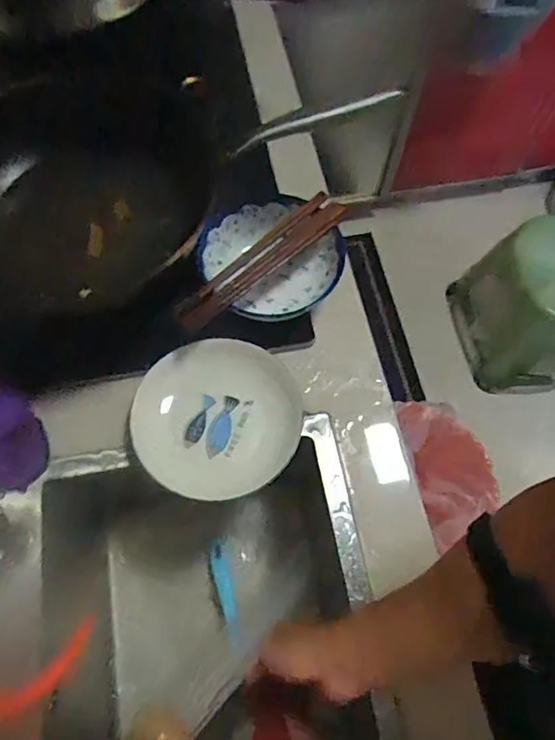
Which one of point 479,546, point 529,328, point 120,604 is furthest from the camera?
point 529,328

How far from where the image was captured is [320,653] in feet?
1.406

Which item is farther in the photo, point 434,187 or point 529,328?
point 434,187

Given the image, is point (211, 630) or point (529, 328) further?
point (529, 328)

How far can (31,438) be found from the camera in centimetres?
57.5

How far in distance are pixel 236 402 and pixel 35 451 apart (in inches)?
9.49

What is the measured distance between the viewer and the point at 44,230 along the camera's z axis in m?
0.559

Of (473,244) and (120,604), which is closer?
(120,604)

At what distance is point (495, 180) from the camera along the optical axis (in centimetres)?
162.0

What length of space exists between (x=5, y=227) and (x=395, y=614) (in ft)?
1.773

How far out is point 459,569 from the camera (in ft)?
1.327

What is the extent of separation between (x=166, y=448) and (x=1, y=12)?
617 mm

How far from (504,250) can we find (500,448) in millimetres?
801

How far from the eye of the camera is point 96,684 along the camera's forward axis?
2.054 ft

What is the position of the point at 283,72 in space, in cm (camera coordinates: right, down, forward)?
(0.8, -47.4, 82.2)

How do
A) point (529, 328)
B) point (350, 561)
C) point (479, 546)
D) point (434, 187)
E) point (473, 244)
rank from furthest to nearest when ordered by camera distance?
point (434, 187)
point (473, 244)
point (529, 328)
point (350, 561)
point (479, 546)

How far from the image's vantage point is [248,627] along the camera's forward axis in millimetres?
667

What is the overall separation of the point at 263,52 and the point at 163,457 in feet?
2.173

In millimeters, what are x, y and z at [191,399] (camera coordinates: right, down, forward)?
(-101, 35, 584)

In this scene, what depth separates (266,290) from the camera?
0.632 m

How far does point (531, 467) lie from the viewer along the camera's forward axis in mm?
1777

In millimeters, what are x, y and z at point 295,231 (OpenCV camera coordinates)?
(19, -162, 603)

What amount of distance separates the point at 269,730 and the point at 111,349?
41.6 centimetres
